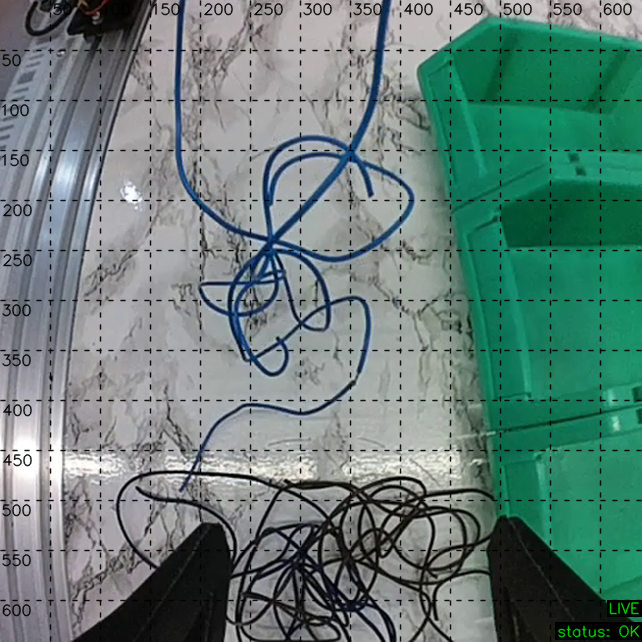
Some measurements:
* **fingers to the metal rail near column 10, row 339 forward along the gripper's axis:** 15.8 cm
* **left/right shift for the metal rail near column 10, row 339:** left by 22.5 cm
